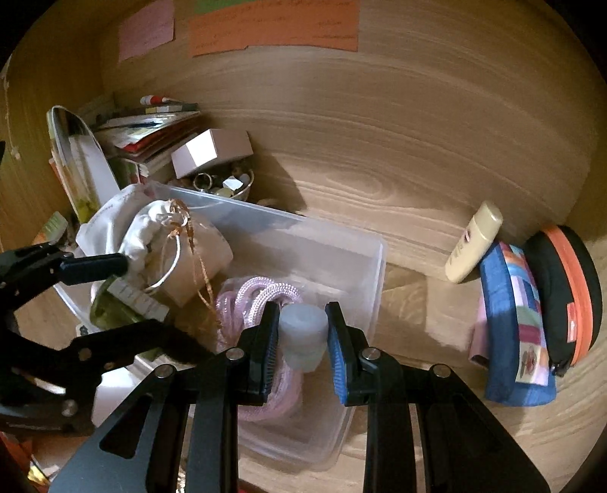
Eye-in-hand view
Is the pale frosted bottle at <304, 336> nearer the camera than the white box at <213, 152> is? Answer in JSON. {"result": true}
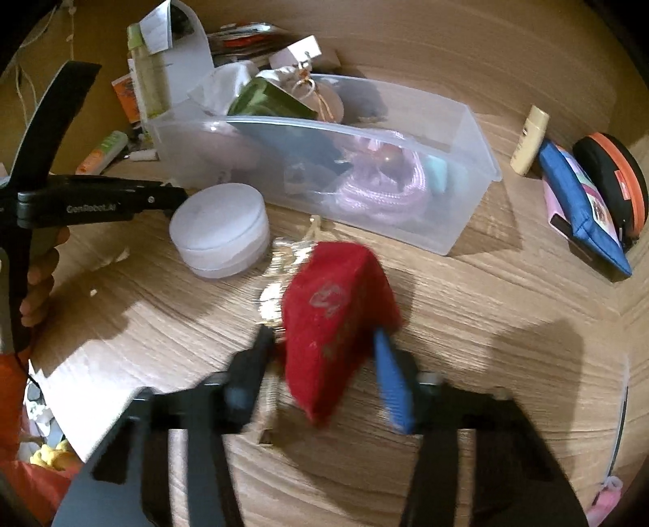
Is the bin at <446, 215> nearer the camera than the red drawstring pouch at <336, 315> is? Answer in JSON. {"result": false}
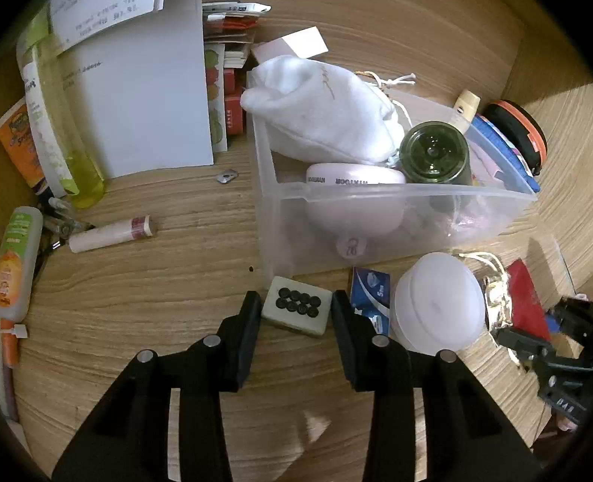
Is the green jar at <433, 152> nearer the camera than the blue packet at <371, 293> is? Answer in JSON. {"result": true}
